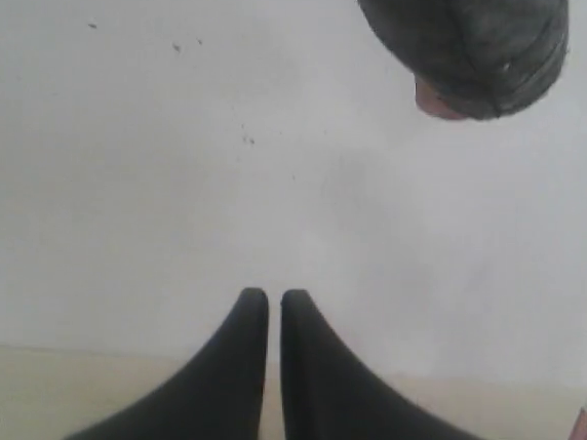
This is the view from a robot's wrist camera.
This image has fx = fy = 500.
Pixel (47,188) has a depth from the camera of 546 millimetres.
Of the pair pixel (403,343) and pixel (39,141), the one farther out is pixel (403,343).
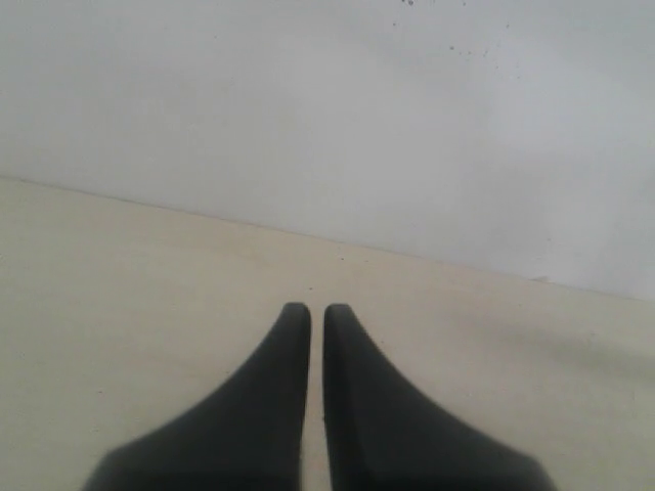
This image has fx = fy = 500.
Pixel (519,83) has a depth from the camera of 576 millimetres.
Of the pair pixel (368,401) and pixel (266,126), the one farther out is pixel (266,126).
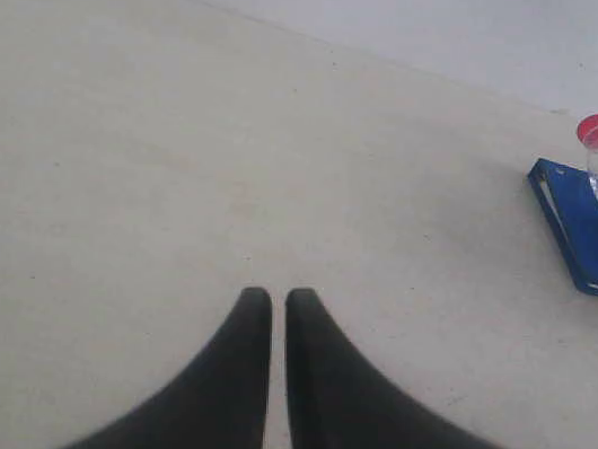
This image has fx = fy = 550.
Pixel (143,62) has a depth from the camera of 466 millimetres.
Of the pair pixel (457,267) and pixel (446,416), the one farther out is pixel (457,267).
